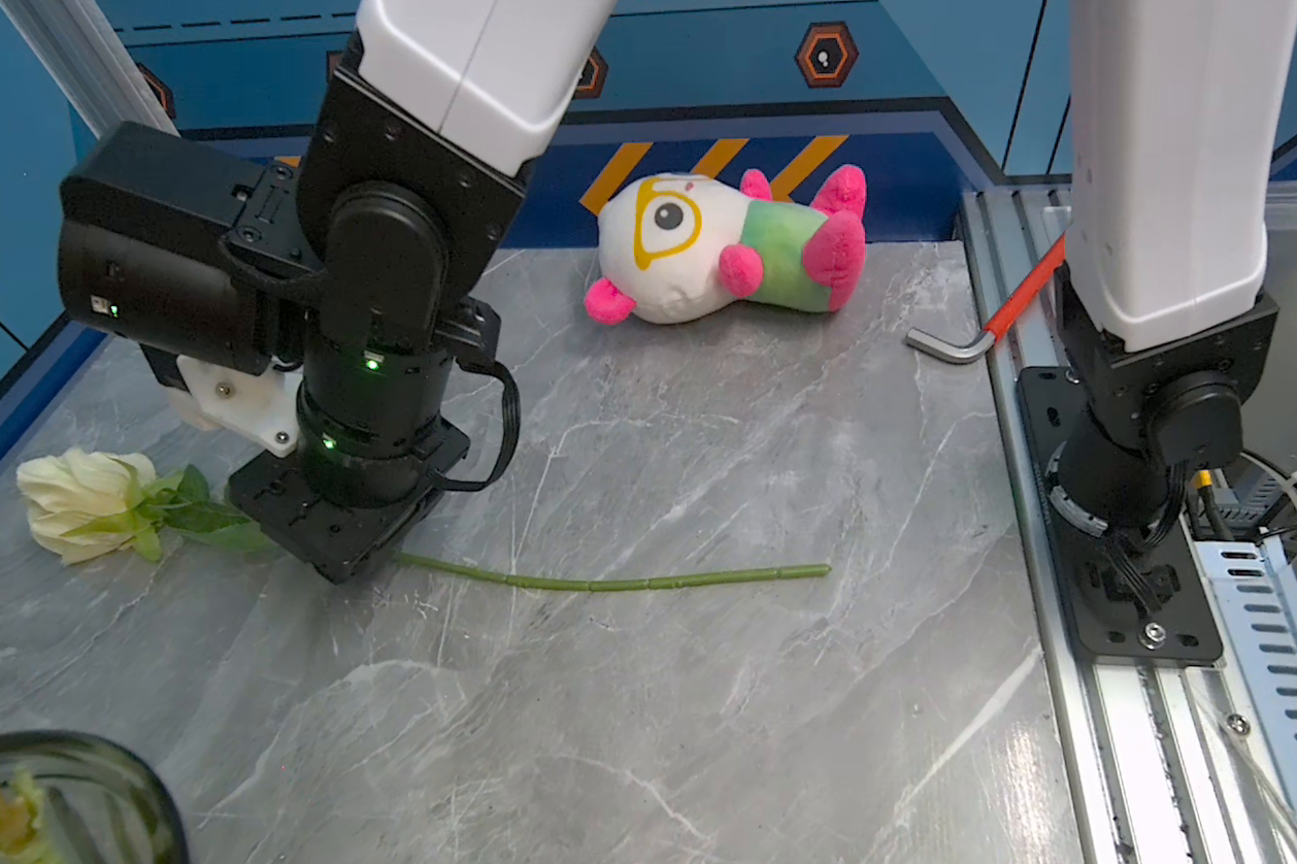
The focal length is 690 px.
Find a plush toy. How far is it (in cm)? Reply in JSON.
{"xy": [702, 242], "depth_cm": 47.2}
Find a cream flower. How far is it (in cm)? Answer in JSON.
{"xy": [76, 488], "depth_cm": 41.8}
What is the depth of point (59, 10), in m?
0.542
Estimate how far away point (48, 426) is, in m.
0.526
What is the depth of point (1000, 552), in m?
0.400
